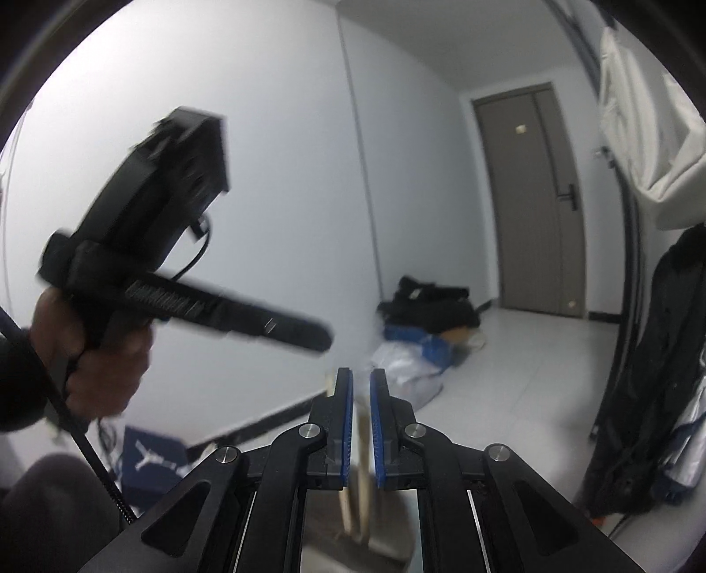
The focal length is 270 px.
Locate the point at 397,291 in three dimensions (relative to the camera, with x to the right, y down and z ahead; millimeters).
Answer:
(202, -87, 1494)

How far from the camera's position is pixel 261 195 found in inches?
38.69

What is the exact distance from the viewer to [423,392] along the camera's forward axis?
1.150 meters

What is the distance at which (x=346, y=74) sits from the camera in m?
1.133

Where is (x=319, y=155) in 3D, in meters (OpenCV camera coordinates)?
(-0.196, -0.707, 1.117)

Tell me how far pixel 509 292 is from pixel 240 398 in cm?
231.7

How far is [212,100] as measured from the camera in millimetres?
754

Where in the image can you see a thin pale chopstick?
[363,485]

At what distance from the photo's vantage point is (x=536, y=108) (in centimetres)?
145.7

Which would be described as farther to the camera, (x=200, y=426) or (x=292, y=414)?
(x=292, y=414)

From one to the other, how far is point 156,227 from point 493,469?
185mm

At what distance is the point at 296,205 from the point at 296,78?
708 mm

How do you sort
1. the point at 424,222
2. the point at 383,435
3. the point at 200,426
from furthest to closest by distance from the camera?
the point at 424,222 > the point at 200,426 > the point at 383,435

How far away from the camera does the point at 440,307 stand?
1291mm

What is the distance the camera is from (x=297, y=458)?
2.60 inches

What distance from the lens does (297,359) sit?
1168 millimetres

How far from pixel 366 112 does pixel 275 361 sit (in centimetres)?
140.5

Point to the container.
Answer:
(327, 529)

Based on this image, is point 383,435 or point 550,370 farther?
point 550,370
